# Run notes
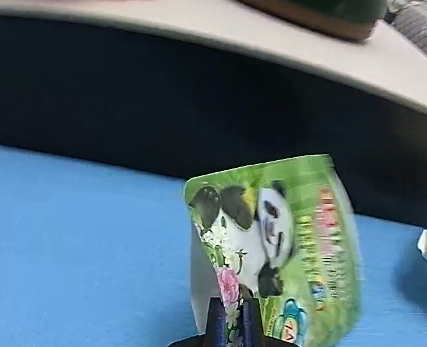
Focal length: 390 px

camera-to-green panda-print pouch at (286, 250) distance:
14.3 cm
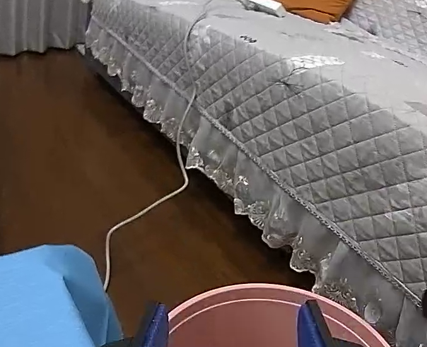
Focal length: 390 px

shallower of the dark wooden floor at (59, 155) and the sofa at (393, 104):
The sofa
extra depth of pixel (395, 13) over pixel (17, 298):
81.2 cm
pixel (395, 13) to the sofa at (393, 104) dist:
78.2 cm
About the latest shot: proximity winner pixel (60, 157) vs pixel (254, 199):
Pixel (254, 199)
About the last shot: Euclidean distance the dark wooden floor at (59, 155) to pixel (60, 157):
1.1 cm
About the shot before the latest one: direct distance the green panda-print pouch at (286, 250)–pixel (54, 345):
11.0 cm
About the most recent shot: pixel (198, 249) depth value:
81.7 cm
